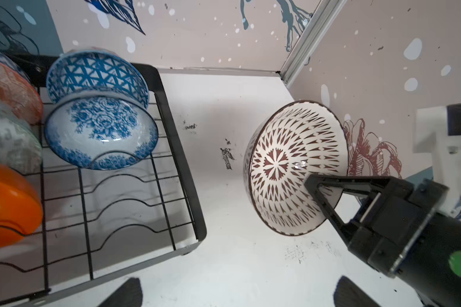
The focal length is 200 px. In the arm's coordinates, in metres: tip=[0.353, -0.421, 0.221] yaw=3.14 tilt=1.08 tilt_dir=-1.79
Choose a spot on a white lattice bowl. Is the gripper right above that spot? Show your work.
White lattice bowl: pixel (291, 165)
Going straight down, the gripper lands at: (174, 302)
Offset right in the image: about 0.091 m
Offset up in the image: about 0.120 m
Image right, in the arm's axes = (cos(yaw), sin(yaw)) = (cos(3.14), sin(3.14)) = (-1.000, 0.002)
Image up, in the arm's axes = (-sin(yaw), cos(yaw)) = (-0.002, -1.000)
Move = offset right * image right + offset up * image up = 0.091 * (-1.000, 0.002) + 0.120 * (-0.002, -1.000) = (-0.091, -0.120) m
Target = tip + move = (0.353, -0.421) + (-0.091, -0.120) = (0.262, -0.541) m
Length of the move = sqrt((-0.091)^2 + (-0.120)^2) = 0.151 m
Lined up (within 0.02 m)? 0.151 >= 0.02, so no
